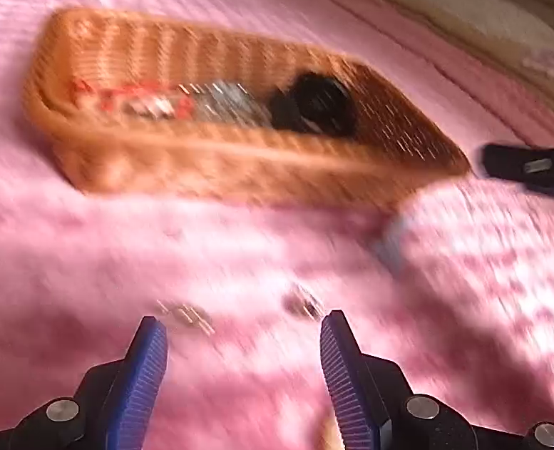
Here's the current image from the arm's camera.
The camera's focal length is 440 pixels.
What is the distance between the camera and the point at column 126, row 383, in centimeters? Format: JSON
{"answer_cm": 8.6}
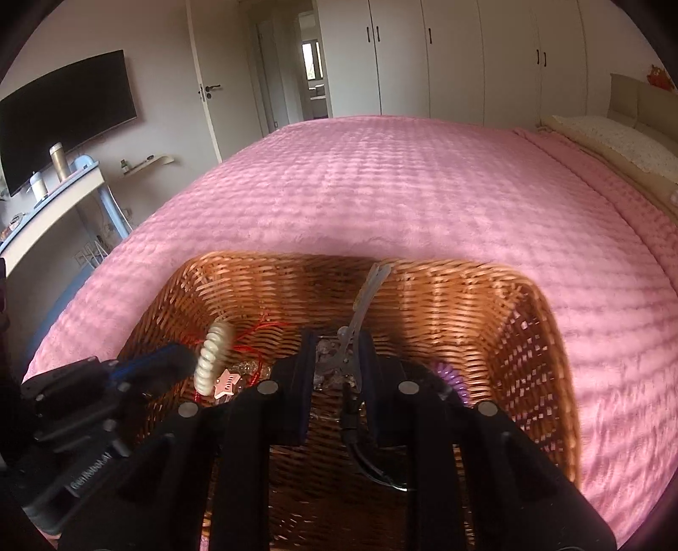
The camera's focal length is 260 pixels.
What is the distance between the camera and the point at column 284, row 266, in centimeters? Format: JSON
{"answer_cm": 20.1}
